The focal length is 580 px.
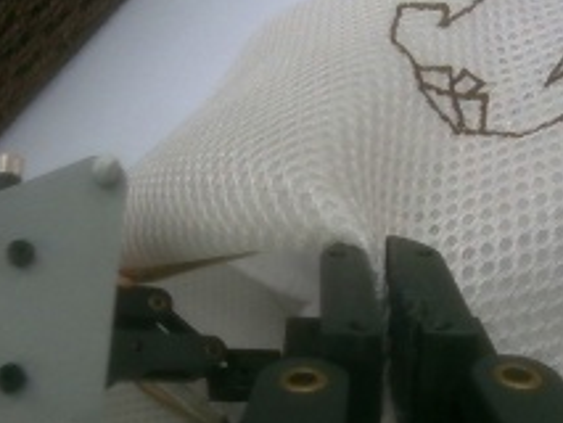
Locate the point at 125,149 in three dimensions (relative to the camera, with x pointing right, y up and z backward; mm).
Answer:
(-76, 30, -290)

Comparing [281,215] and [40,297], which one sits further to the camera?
[281,215]

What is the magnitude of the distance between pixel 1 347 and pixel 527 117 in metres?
0.140

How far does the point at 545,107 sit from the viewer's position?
6.28 inches

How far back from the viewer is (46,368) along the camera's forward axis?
0.337 feet

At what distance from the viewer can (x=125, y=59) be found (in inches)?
12.65

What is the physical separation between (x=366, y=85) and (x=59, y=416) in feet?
0.400

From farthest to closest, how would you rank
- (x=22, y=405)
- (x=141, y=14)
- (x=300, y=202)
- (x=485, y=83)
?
(x=141, y=14) > (x=485, y=83) > (x=300, y=202) > (x=22, y=405)

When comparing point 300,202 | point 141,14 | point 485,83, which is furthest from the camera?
point 141,14

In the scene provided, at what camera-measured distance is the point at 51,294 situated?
10.6cm

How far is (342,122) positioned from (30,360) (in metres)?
0.101

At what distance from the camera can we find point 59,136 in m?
0.301

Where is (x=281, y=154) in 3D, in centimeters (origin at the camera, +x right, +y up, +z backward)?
(0.0, 1.5, -15.4)

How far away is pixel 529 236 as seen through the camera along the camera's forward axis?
0.128 m

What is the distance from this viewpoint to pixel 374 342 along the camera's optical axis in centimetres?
7.8

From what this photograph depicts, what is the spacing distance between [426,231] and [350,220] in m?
0.020

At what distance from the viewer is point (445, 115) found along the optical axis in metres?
0.166

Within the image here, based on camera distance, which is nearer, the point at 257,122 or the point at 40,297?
the point at 40,297

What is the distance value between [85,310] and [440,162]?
9.9cm

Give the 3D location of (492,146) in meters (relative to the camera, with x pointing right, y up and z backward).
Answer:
(0.058, 0.018, -0.154)

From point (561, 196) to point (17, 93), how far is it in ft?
0.890

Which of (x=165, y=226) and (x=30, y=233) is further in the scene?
(x=165, y=226)

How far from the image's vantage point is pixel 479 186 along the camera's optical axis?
0.467 feet
